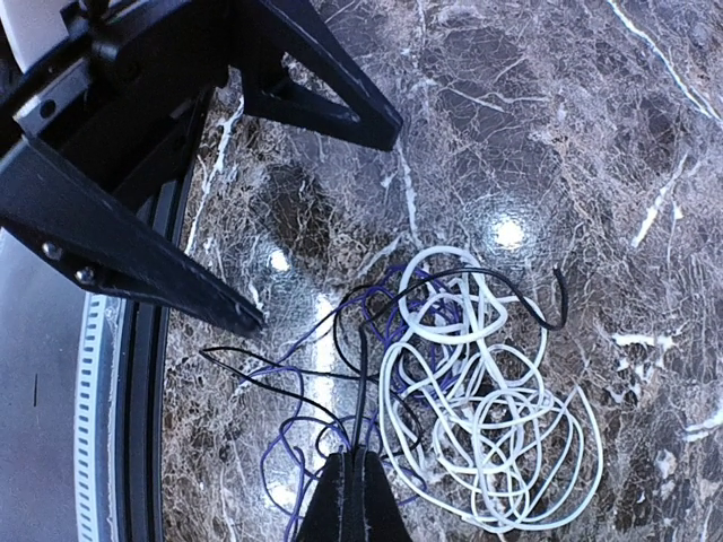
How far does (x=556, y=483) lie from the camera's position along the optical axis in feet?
0.528

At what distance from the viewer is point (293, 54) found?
4.50 inches

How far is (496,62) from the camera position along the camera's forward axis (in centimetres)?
24.4

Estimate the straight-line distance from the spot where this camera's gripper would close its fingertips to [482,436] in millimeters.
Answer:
117

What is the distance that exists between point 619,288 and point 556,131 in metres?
0.107

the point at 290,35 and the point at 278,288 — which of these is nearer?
the point at 290,35

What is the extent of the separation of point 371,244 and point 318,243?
0.119ft

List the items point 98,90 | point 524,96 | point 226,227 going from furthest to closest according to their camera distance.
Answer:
point 226,227, point 524,96, point 98,90

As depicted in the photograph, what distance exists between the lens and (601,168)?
0.198 meters

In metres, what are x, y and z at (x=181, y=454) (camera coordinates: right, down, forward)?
(-0.122, 0.131, 0.239)

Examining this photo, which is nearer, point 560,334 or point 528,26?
point 560,334

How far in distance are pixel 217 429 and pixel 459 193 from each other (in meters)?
0.219

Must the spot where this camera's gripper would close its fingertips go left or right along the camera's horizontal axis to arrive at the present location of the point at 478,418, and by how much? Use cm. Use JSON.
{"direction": "right", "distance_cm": 6.6}

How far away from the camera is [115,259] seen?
0.080 metres

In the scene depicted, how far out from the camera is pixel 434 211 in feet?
0.749

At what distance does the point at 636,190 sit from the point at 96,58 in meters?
0.268

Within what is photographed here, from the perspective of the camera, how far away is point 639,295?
0.172m

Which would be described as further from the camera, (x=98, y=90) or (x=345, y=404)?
(x=345, y=404)

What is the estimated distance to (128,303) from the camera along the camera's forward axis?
0.972 feet

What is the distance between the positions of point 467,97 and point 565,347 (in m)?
0.176

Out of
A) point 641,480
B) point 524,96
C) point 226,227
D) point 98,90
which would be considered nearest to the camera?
point 98,90

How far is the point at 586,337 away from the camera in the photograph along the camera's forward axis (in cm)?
17.8

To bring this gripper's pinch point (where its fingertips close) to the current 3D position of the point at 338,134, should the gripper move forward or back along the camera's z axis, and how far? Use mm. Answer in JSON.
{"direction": "forward", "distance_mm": 43}

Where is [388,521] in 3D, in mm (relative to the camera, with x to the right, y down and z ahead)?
(7, 47, 63)

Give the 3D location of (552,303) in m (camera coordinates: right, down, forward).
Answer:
(0.109, 0.017, 0.189)

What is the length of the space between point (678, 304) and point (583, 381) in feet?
0.239

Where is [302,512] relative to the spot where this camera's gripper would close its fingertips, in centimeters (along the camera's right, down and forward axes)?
(-3.0, 9.2, 10.7)
